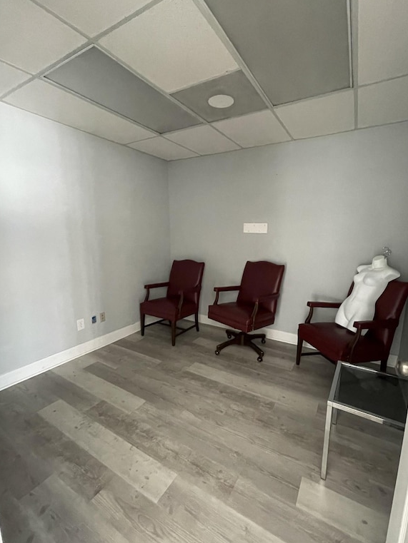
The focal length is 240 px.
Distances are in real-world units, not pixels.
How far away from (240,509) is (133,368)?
4.91ft

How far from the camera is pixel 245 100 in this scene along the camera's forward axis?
182cm

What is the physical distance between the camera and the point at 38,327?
2.28 meters

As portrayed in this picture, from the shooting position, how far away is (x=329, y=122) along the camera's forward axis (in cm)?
213

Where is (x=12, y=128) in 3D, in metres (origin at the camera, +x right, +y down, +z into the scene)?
(-1.54, -1.16, 2.00)

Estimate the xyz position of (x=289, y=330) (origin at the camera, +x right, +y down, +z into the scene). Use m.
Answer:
(1.04, 0.72, 2.88)

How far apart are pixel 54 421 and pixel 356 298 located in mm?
2595

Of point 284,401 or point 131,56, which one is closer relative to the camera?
point 131,56

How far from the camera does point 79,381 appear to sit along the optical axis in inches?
86.4

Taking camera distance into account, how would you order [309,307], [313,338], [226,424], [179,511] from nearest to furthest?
1. [179,511]
2. [226,424]
3. [313,338]
4. [309,307]

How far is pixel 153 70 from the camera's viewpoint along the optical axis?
4.96 feet

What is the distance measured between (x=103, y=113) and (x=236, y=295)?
7.79ft

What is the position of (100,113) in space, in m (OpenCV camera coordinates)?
(-0.88, -1.35, 2.10)

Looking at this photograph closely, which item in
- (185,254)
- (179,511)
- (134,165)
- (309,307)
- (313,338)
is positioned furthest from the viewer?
(185,254)

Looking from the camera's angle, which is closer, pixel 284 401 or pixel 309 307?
pixel 284 401

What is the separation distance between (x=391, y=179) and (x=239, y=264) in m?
1.75

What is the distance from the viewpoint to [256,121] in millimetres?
2160

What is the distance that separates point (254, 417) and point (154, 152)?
3.08m

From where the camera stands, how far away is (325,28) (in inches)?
46.1

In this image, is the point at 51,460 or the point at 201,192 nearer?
the point at 51,460

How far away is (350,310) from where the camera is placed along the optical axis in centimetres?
214

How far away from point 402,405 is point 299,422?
0.65m

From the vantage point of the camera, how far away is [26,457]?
1470 mm
